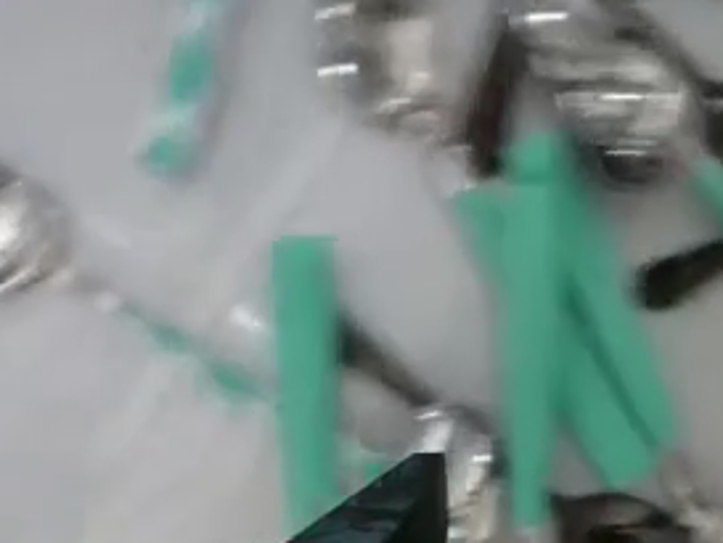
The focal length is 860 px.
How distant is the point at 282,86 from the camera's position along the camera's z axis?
301 mm

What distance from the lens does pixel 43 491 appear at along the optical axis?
11.37 inches

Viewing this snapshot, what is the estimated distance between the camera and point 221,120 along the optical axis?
11.84 inches

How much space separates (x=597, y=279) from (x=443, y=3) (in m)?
0.11

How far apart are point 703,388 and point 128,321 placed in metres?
0.19

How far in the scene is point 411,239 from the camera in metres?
0.29

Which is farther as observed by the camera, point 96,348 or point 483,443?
point 96,348

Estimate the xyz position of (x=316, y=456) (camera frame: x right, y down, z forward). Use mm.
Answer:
(-13, 57, 265)

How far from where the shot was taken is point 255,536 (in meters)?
0.28

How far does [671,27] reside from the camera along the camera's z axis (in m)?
0.29

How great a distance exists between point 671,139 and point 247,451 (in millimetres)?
172

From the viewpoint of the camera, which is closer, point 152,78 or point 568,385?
point 568,385

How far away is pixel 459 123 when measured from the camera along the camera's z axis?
11.55 inches

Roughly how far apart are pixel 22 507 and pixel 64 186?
0.10 m

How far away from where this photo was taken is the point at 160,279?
0.968 ft

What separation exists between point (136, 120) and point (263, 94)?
0.04m

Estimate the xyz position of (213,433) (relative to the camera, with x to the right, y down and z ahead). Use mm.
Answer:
(-47, 53, 288)

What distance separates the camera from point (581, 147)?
27.7 cm

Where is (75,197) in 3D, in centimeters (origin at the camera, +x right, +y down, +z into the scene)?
(-9.0, -2.3, 30.0)

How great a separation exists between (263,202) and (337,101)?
42mm

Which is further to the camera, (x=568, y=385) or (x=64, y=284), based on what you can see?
(x=64, y=284)
